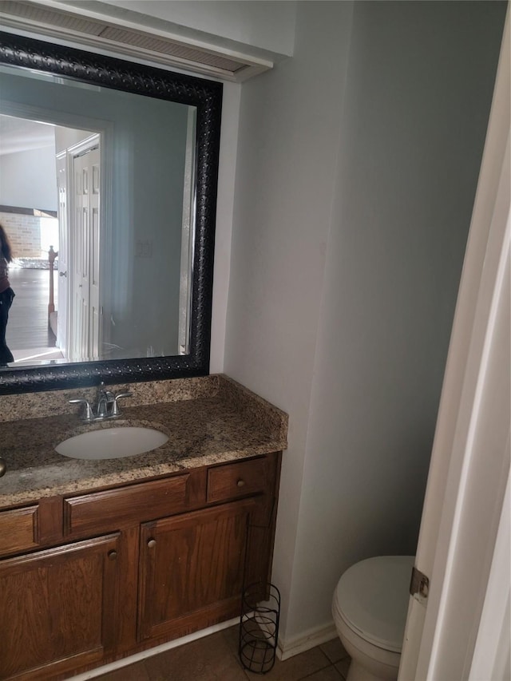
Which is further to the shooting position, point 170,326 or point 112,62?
point 170,326

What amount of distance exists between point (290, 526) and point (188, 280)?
1.04 meters

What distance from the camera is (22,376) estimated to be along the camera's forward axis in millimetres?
1811

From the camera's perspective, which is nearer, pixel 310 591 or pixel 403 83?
pixel 403 83

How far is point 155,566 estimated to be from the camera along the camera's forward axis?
170 cm

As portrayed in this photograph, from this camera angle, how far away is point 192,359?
7.00 ft

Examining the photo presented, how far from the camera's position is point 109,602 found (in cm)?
163

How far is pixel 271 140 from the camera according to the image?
5.94 feet

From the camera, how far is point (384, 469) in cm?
193

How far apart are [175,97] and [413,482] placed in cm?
177

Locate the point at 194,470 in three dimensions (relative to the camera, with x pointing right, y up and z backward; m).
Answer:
(-0.21, -0.44, -1.69)

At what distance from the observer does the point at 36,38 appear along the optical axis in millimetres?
1614

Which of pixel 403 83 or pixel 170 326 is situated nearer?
pixel 403 83

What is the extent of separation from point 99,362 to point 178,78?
3.65 ft

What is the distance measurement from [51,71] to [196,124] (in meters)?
0.53

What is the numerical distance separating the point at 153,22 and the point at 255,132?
53cm

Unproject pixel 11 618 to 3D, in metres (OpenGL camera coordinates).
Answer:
(-0.73, -0.83, -1.49)

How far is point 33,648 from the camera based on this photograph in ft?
5.08

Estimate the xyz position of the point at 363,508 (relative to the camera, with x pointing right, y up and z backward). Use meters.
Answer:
(0.41, -0.64, -1.92)

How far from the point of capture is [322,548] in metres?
1.86

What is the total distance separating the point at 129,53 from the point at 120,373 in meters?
1.16
